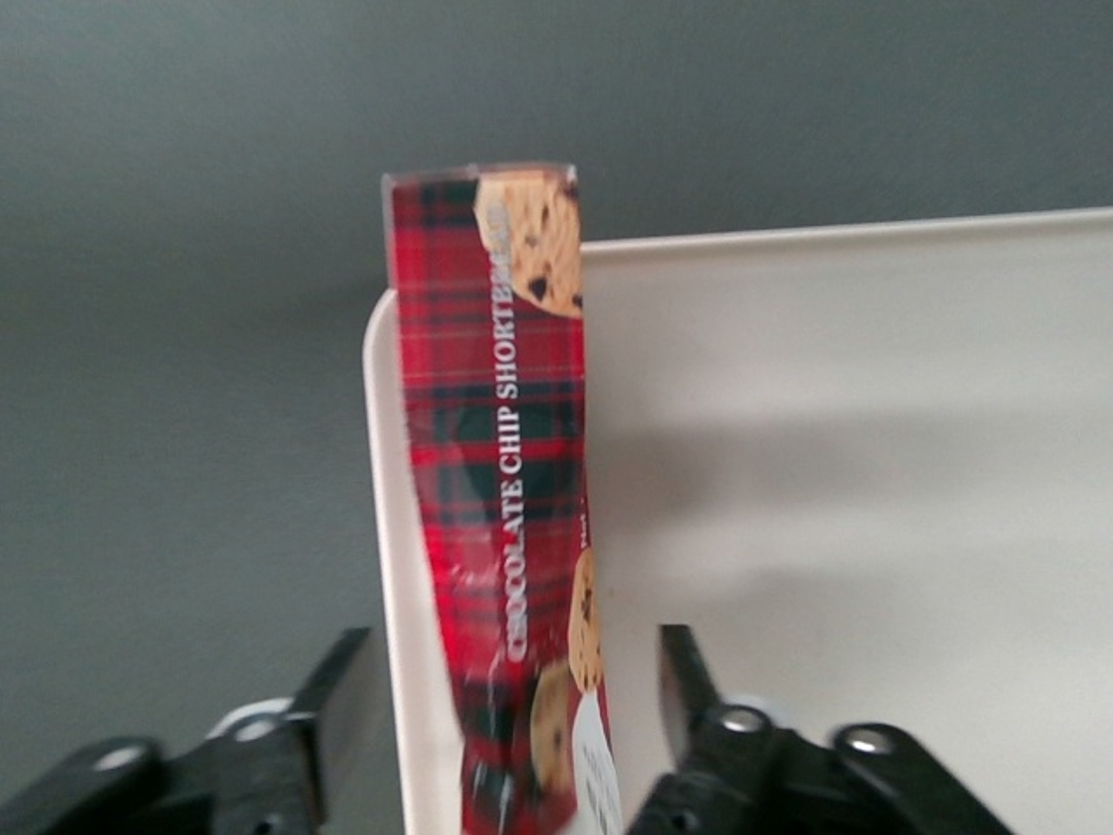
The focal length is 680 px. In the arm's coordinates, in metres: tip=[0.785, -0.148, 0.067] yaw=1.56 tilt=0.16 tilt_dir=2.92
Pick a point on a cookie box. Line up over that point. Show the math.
Cookie box: at (496, 451)
Going straight down, the gripper lands at: (511, 642)
Offset right in the picture ≈ -0.001 m
Offset up in the picture ≈ 0.048 m
Picture right, in the arm's axes = (cos(yaw), sin(yaw)) = (cos(1.56), sin(1.56)) = (0.011, 1.000)
Picture up, in the arm's axes = (-sin(yaw), cos(yaw)) = (-1.000, 0.011)
Move = offset right × picture right + offset up × picture up = -0.001 × (0.011, 1.000) + 0.048 × (-1.000, 0.011) = (-0.048, 0.000) m
Target = tip + move = (0.785, -0.148) + (-0.048, 0.000) = (0.737, -0.148) m
Length of the move = √((-0.048)² + 0.000²) = 0.048 m
Lined up before moving (within 0.02 m)? 0.048 ≥ 0.02, so no
